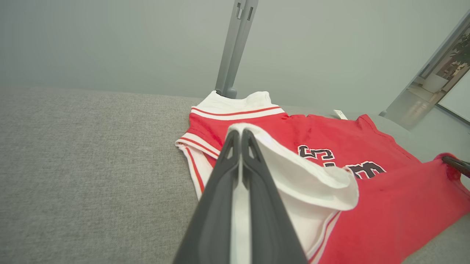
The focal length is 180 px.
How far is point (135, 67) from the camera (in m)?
0.504
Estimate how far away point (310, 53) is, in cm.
65.1
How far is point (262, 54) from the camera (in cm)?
60.4
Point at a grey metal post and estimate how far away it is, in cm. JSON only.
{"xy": [235, 48], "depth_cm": 56.5}
